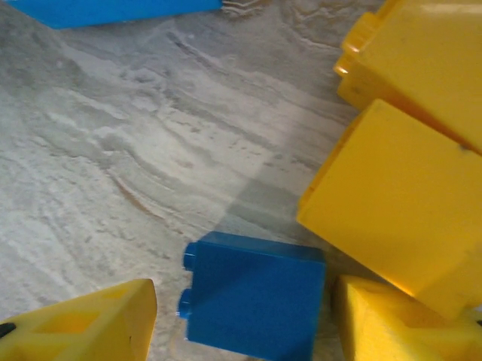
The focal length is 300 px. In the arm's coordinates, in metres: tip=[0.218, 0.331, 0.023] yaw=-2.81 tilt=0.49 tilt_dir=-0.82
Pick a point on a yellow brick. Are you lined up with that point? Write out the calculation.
Yellow brick: pixel (412, 56)
Spot straight below the gripper: (245, 292)
Offset right in the image ≈ 0.042 m
Offset up in the image ≈ 0.060 m
Image right, in the arm's axes = (cos(yaw), sin(yaw)) = (cos(-2.81), sin(-2.81)) = (-0.946, -0.326)
Image up, in the arm's axes = (-sin(yaw), cos(yaw)) = (0.326, -0.946)
Move = offset right * image right + offset up * image up = 0.042 * (-0.946, -0.326) + 0.060 * (0.326, -0.946) = (-0.020, -0.070) m
New position = tip + move = (0.218, 0.331) + (-0.020, -0.070) = (0.198, 0.261) m
Length of the move = sqrt((-0.020)^2 + (-0.070)^2) = 0.073 m
Lined up (within 0.02 m)? 0.073 >= 0.02, so no
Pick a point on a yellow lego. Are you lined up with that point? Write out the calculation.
Yellow lego: pixel (394, 198)
Spot straight below the gripper: (245, 292)
Offset right in the image ≈ 0.038 m
Offset up in the image ≈ 0.030 m
Image right, in the arm's axes = (cos(yaw), sin(yaw)) = (cos(-2.81), sin(-2.81)) = (-0.946, -0.326)
Image up, in the arm's axes = (-sin(yaw), cos(yaw)) = (0.326, -0.946)
Move = offset right * image right + offset up * image up = 0.038 * (-0.946, -0.326) + 0.030 * (0.326, -0.946) = (-0.026, -0.041) m
New position = tip + move = (0.218, 0.331) + (-0.026, -0.041) = (0.192, 0.290) m
Length of the move = sqrt((-0.026)^2 + (-0.041)^2) = 0.049 m
Lined up (within 0.02 m)? 0.049 >= 0.02, so no
